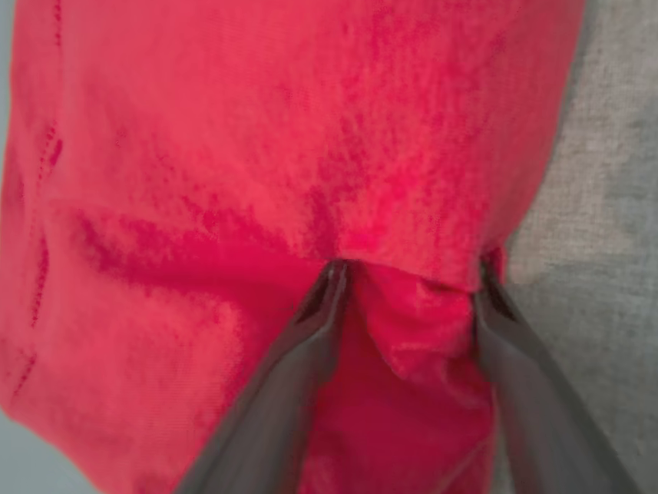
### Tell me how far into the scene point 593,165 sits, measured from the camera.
7.2 centimetres

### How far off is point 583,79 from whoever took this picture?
7.1 centimetres

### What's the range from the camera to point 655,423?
6.9 centimetres

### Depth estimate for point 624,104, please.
6.7 centimetres

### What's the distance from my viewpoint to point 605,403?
7.5 centimetres

